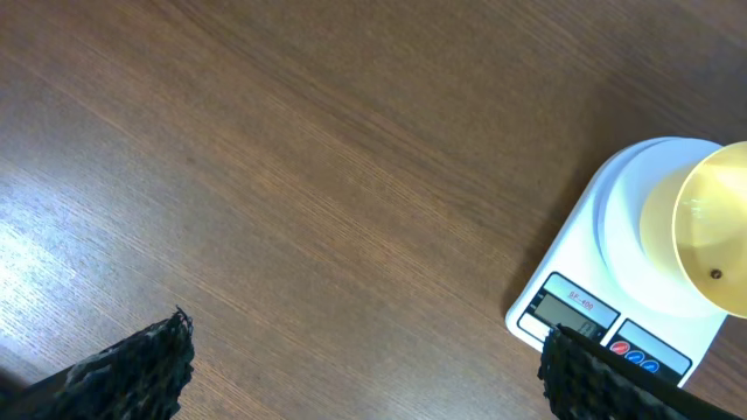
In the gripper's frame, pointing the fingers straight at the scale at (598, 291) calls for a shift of 7.2 inches to the right and 4.8 inches down.
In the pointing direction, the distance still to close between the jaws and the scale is 7.0 inches.
